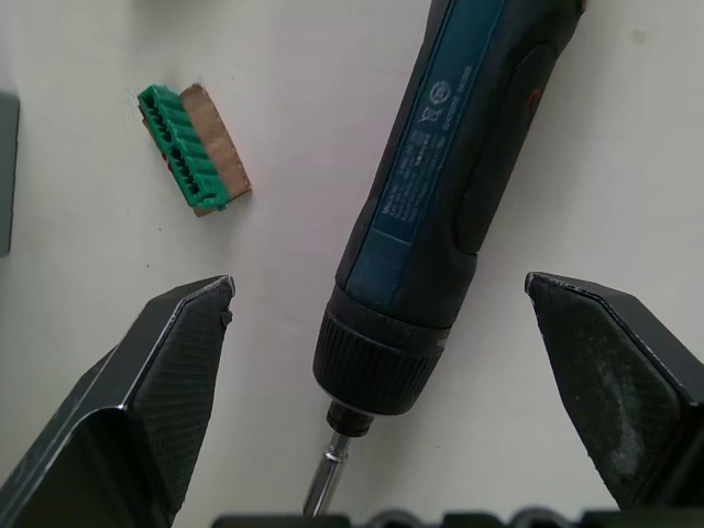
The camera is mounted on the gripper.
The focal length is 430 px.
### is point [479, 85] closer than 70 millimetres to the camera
no

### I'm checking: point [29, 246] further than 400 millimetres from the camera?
no

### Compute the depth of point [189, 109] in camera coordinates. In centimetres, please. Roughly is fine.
16 centimetres

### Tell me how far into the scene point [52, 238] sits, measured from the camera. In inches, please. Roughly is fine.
7 inches

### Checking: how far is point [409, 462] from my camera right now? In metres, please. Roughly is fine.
0.15 metres

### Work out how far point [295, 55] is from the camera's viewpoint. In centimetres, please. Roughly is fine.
14 centimetres

